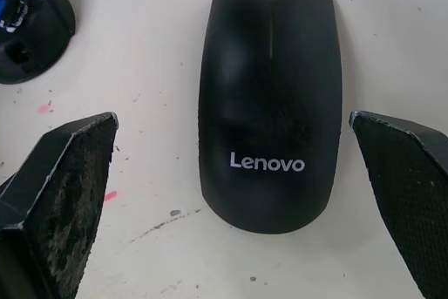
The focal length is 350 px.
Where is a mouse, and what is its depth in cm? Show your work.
Location: (269, 110)
Edge pixels: (199, 102), (341, 107)
Span in the image = sqrt((341 - 199)^2 + (107 - 102)^2) = 142 px
True span ≈ 5.5 cm
Depth = focal length * true span / span in the image = 350 * 5.5 / 142 = 13.6 cm
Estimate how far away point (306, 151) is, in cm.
12.3
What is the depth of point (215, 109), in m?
0.14
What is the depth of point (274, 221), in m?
0.13
